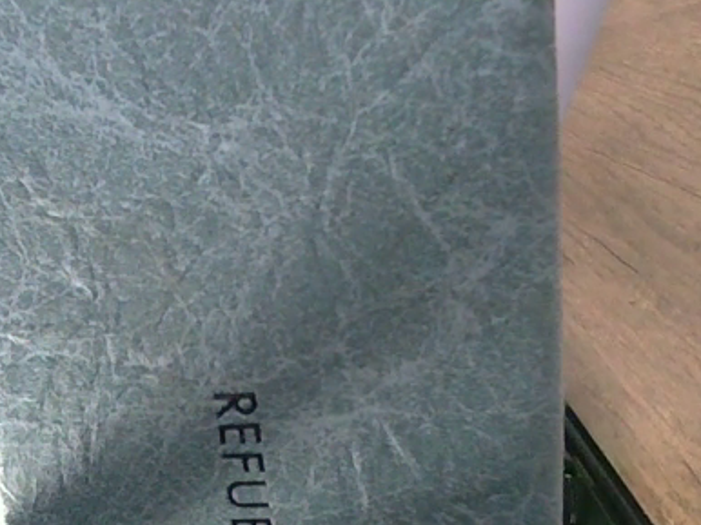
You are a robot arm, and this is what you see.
Is the surface at (335, 197) more distant from the camera than 0.12 m? Return JSON. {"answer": false}
nearer the camera? the surface at (135, 278) or the surface at (685, 489)
Return JSON. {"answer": "surface at (135, 278)"}
Estimate the distance from the camera to the surface at (84, 364). Answer in m. Roughly is fine. Return JSON. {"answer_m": 0.07}
What's the camera depth reading for the surface at (362, 238), in m? Roughly is fine. Return JSON. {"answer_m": 0.07}
depth of the surface at (485, 371)
Answer in m. Roughly is fine. Return JSON. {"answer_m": 0.07}
Could you estimate how far the surface at (505, 273) is from the camera, in m? Roughly is fine. Return JSON. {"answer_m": 0.07}
